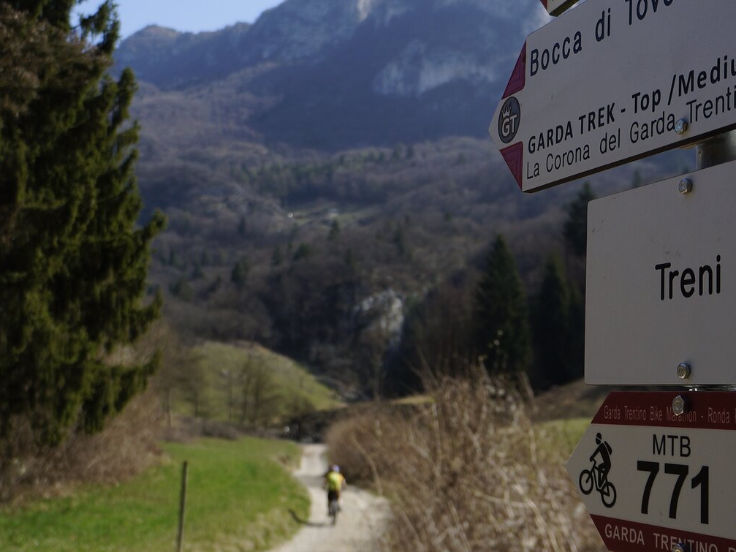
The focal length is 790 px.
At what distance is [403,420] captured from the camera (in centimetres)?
1263

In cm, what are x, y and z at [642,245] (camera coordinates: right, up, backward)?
(72, 8, -205)

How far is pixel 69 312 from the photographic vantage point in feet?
51.7

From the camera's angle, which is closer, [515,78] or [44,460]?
[515,78]

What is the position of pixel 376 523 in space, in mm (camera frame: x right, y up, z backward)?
(137, -3828, -12210)

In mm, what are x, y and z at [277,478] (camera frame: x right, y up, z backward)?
(-3187, -7128, -27885)

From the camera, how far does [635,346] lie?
201 cm

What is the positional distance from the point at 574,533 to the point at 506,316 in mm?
51589

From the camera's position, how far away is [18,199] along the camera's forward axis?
1344 cm

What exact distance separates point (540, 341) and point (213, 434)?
2850 centimetres

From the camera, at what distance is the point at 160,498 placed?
1898 cm

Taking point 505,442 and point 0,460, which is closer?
point 505,442

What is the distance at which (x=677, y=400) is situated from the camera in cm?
188

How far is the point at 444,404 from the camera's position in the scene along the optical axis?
10.3 meters

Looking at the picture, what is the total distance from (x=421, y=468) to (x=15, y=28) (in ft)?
30.3

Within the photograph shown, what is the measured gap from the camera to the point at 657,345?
195cm

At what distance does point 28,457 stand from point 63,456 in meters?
1.86

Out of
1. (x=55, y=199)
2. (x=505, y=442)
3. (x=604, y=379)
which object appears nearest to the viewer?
(x=604, y=379)

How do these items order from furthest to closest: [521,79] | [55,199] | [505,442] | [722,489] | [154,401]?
[154,401]
[55,199]
[505,442]
[521,79]
[722,489]

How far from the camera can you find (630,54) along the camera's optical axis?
7.27ft

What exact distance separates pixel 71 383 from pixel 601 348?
14647 millimetres

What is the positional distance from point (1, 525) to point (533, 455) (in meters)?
10.1

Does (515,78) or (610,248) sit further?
(515,78)
